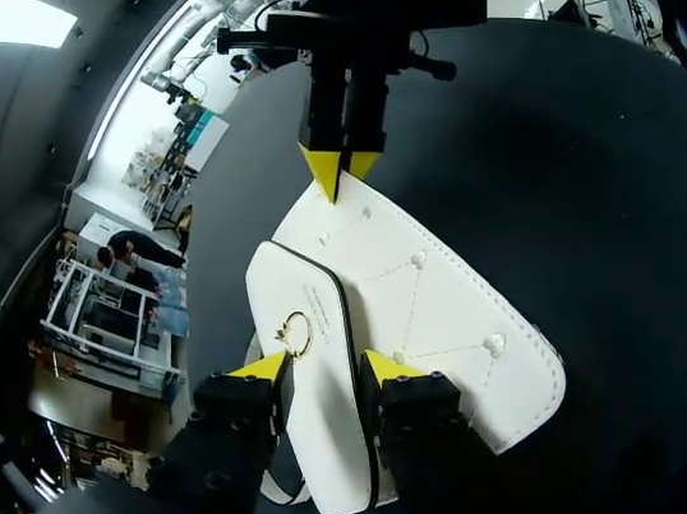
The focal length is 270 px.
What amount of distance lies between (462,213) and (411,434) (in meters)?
0.140

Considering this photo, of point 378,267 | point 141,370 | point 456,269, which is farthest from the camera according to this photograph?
point 141,370

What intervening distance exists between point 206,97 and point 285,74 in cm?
463.5

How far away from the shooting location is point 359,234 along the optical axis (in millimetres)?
150

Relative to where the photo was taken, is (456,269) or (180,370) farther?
(180,370)

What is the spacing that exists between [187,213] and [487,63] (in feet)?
18.021

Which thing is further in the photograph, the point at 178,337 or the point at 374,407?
the point at 178,337

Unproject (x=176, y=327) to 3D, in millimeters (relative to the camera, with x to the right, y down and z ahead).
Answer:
(-1932, 823, 2647)

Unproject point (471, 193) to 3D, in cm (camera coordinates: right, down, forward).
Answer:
(8.7, -4.3, 16.4)

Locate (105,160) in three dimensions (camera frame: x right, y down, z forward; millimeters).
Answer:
(-4779, -2016, 3608)

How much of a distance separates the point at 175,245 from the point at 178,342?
2.410 m

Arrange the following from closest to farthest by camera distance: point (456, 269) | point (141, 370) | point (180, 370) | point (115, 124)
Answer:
point (456, 269), point (141, 370), point (180, 370), point (115, 124)

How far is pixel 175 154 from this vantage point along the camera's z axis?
157.46 inches

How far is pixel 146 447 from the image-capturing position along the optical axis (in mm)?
2572

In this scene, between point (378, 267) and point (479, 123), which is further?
point (479, 123)

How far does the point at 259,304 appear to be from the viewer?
189 mm

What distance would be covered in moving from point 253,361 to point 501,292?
235mm

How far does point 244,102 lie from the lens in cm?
124.0

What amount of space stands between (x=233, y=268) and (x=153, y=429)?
432.0cm

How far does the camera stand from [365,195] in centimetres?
15.1

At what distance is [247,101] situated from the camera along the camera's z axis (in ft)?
3.836

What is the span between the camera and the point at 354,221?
0.154 m

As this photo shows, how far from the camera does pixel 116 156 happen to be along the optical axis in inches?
145.53
